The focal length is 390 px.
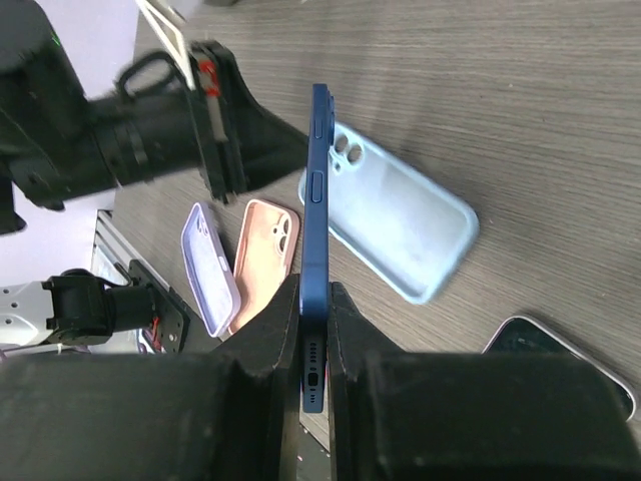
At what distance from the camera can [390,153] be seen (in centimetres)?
29.3

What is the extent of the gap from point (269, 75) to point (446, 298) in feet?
0.913

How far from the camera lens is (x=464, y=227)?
25.3 cm

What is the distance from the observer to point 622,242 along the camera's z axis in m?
0.195

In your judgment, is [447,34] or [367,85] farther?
[367,85]

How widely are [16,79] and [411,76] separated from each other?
0.756 ft

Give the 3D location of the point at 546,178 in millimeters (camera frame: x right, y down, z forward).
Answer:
(127, -35, 220)

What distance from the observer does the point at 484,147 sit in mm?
244

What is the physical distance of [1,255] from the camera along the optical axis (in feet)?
2.273

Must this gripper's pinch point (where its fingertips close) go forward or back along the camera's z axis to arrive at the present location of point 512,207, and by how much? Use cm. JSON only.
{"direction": "forward", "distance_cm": 8.3}

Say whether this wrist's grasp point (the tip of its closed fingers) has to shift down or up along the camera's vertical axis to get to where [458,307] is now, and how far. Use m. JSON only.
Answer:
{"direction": "down", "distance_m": 0.026}

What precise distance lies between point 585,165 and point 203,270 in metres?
0.390

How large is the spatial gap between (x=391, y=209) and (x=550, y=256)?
11.1 cm

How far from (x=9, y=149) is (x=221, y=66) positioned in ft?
0.403

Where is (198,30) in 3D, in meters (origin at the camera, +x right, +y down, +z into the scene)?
(-0.157, -0.266, 0.494)

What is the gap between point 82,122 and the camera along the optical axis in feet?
0.692

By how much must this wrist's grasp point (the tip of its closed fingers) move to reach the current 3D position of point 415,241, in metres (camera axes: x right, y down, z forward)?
(0.069, -0.017, 0.128)

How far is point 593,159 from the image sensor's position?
0.668ft

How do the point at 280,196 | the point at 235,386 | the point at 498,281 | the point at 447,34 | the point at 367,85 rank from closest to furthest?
the point at 235,386 < the point at 498,281 < the point at 447,34 < the point at 367,85 < the point at 280,196

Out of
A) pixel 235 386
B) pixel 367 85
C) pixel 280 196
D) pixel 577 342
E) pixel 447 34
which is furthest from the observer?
pixel 280 196

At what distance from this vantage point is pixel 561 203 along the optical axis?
214 millimetres

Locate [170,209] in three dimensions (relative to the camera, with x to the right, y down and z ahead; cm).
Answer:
(-21.2, -4.2, 54.9)

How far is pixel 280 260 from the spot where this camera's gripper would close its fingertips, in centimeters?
22.9

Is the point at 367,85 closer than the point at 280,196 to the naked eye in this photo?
Yes

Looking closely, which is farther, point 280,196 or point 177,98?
point 280,196

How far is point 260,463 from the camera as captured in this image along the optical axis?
0.210ft

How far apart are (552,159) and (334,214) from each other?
16.6cm
